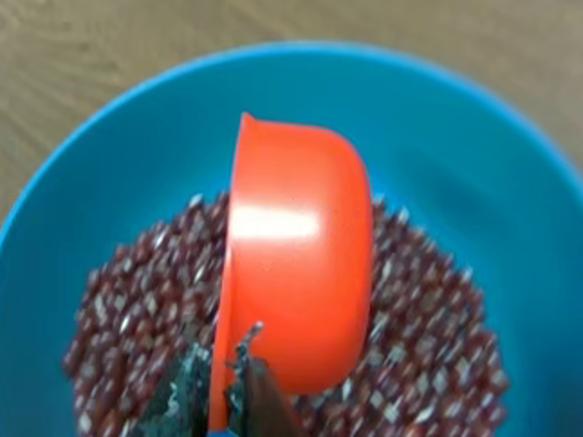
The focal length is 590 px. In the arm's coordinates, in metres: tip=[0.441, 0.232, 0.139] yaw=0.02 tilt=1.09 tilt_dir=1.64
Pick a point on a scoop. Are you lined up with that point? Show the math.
Scoop: at (298, 248)
Going straight down, the gripper lands: below the picture
Gap right in the picture ≈ 0.012 m
Gap up in the picture ≈ 0.027 m
Picture right, in the arm's axes = (cos(yaw), sin(yaw)) = (cos(0.02), sin(0.02)) = (1.000, 0.020)
Picture up, in the arm's axes = (-sin(yaw), cos(yaw)) = (-0.020, 1.000)
Move = gap right * picture right + gap up * picture up = 0.012 * (1.000, 0.020) + 0.027 * (-0.020, 1.000) = (0.011, 0.027) m
Goal = tip + move = (0.441, 0.232) + (0.011, 0.027) = (0.452, 0.259) m
Length of the move = sqrt(0.011^2 + 0.027^2) = 0.029 m
Lined up (within 0.02 m)? 0.029 >= 0.02, so no
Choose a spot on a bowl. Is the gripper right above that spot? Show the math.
Bowl: at (466, 165)
Going straight down, the gripper lands: below the picture
Gap right in the picture ≈ 0.070 m
Gap up in the picture ≈ 0.089 m
Picture right, in the arm's axes = (cos(yaw), sin(yaw)) = (cos(0.02), sin(0.02)) = (1.000, 0.020)
Picture up, in the arm's axes = (-sin(yaw), cos(yaw)) = (-0.020, 1.000)
Move = gap right * picture right + gap up * picture up = 0.070 * (1.000, 0.020) + 0.089 * (-0.020, 1.000) = (0.068, 0.090) m
Goal = tip + move = (0.441, 0.232) + (0.068, 0.090) = (0.509, 0.322) m
Length of the move = sqrt(0.068^2 + 0.090^2) = 0.113 m
Lined up (within 0.02 m)? 0.113 >= 0.02, so no
